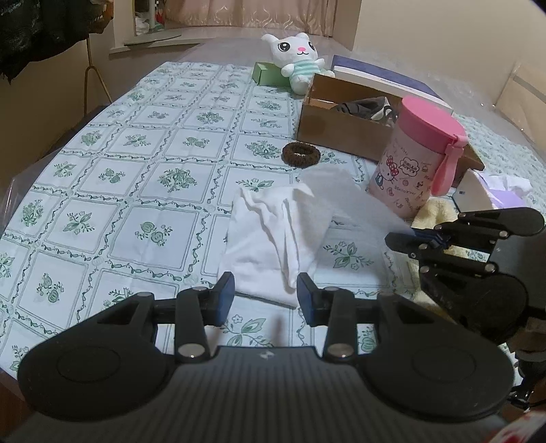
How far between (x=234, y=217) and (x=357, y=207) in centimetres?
12.0

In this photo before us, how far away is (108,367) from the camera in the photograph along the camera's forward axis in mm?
46

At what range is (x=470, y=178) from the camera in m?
0.29

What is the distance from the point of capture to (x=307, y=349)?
0.06m

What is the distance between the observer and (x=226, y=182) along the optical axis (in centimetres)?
30.6

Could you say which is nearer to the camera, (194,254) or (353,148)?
(194,254)

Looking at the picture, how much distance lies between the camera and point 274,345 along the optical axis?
0.612ft

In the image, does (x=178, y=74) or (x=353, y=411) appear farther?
(x=178, y=74)

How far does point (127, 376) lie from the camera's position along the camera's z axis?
0.04 m

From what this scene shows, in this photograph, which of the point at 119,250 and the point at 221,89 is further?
the point at 221,89

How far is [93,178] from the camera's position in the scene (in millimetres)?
288

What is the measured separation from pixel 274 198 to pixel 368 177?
0.565 ft

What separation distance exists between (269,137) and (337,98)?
240 millimetres

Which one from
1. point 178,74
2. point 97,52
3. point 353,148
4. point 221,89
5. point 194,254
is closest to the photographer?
point 194,254

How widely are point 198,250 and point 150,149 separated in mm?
199

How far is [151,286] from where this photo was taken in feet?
0.67

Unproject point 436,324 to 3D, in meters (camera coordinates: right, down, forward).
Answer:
(0.054, 0.035, 0.062)

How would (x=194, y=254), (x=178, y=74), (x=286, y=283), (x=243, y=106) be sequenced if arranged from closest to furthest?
(x=286, y=283) < (x=194, y=254) < (x=243, y=106) < (x=178, y=74)

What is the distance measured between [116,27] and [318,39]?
1.34 meters

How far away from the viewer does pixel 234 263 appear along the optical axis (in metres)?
0.22

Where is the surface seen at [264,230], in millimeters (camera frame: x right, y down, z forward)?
(-2, 14, 240)

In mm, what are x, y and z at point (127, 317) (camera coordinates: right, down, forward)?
(-51, 37, 78)

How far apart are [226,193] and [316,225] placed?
114mm
